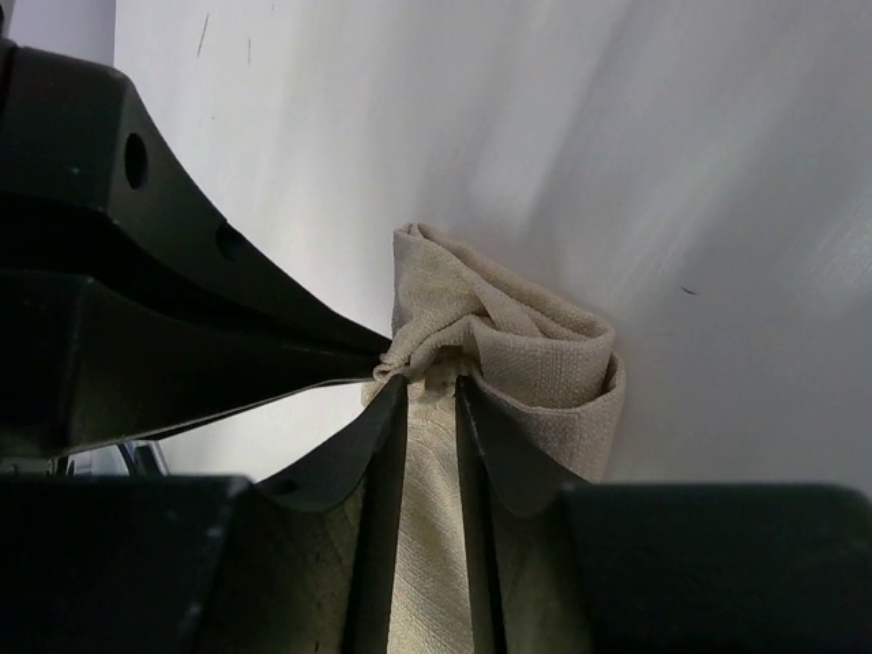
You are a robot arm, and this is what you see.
Align with the bunched cloth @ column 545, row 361: left or right?

right

